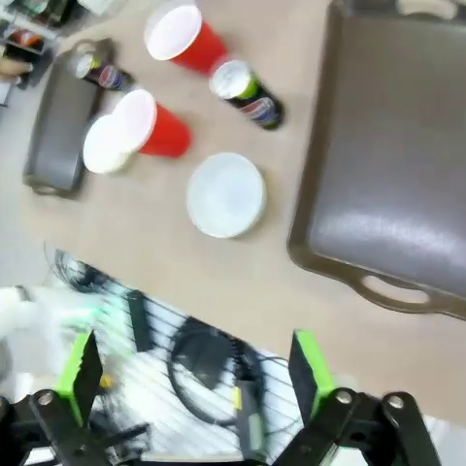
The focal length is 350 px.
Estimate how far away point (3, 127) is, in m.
3.399
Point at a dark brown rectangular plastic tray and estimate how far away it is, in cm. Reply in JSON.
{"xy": [395, 208], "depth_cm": 36.1}
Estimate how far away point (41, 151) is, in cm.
88.9
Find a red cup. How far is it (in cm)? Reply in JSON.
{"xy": [180, 38], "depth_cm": 45.3}
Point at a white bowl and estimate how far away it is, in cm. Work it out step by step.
Position in the image: (227, 184)
Edges: (197, 168), (253, 224)
Apparent size = sqrt((253 - 197)**2 + (224 - 168)**2) = 79 px
Physical size ~ 11.4 cm
Depth = focal length * physical size / apparent size = 350 * 11.4 / 79 = 50.5 cm
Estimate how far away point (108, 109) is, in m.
0.712
